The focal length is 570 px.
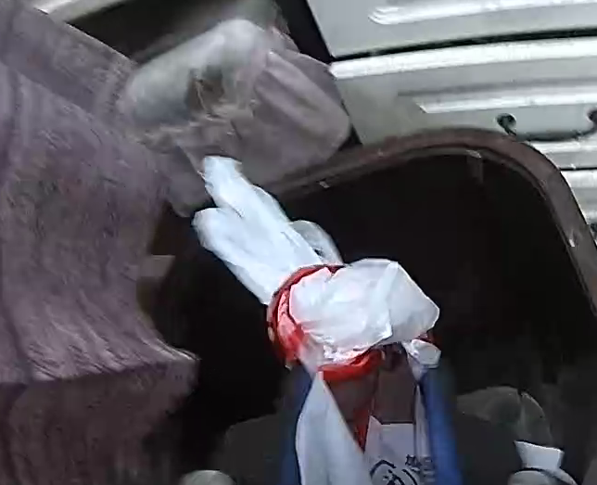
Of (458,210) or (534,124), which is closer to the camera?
(458,210)

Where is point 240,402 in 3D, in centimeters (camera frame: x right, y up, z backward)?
(-3.5, -9.3, -32.4)

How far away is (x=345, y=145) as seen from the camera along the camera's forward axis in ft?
2.107

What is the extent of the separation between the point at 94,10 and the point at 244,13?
0.172 meters

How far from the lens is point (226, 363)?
0.318 m

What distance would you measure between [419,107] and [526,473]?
0.535 m

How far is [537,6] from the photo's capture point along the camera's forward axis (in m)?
0.450

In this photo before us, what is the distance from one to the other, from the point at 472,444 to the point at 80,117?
21.0 cm

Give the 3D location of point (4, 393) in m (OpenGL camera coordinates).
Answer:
(-0.093, -0.046, -0.157)

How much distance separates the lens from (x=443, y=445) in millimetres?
89

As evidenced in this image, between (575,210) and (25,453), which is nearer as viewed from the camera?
(25,453)

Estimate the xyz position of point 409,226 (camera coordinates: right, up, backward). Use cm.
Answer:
(6.4, 0.9, -32.5)

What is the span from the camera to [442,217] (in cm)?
31.7

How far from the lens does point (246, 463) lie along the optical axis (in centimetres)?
8.9

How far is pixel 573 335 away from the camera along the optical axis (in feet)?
0.799

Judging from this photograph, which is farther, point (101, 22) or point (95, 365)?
point (101, 22)

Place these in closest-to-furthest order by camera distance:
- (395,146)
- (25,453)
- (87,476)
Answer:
1. (25,453)
2. (87,476)
3. (395,146)

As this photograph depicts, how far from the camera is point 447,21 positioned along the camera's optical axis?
1.613 feet

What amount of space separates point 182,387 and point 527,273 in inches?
7.68

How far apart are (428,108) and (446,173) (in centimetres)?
30.4

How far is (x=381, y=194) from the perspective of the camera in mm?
310

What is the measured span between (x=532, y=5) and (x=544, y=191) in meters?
0.299

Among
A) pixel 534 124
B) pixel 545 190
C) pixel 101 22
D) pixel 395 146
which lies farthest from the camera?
pixel 101 22
